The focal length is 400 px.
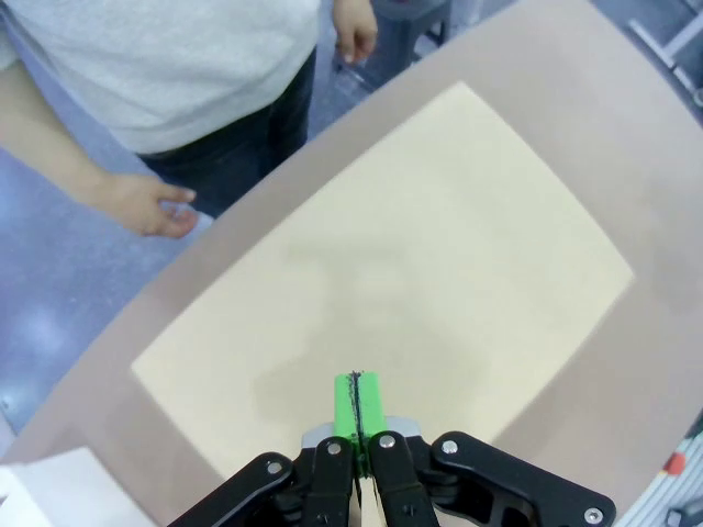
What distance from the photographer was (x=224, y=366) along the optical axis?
0.837 feet

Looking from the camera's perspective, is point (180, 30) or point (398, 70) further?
point (398, 70)

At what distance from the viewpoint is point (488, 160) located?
0.904ft

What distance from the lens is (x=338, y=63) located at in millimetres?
1343

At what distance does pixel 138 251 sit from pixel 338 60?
1029mm

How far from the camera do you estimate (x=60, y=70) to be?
294mm

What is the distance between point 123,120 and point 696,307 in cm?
75.5

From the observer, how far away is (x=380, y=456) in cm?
9.7

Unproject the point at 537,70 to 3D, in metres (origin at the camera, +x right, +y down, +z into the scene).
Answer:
(0.233, -0.249, 0.420)

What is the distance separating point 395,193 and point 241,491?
222 mm

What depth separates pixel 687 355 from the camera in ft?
1.25

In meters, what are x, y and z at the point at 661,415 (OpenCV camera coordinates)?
(0.391, 0.185, 0.371)

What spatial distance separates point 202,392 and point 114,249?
1.38 meters

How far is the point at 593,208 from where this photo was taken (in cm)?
39.9

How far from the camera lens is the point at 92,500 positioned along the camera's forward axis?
29.7 cm

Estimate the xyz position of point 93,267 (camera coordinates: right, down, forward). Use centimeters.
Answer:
(-101.4, -0.9, 134.3)

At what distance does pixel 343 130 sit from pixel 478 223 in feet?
0.66

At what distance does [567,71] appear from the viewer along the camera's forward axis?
42.2 cm

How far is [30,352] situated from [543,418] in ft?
6.09

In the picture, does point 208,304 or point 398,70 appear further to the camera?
point 398,70

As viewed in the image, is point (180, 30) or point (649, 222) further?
point (649, 222)

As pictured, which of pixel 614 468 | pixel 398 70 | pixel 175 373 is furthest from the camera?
pixel 398 70

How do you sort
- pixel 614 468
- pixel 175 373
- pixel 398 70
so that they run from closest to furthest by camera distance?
pixel 175 373
pixel 614 468
pixel 398 70
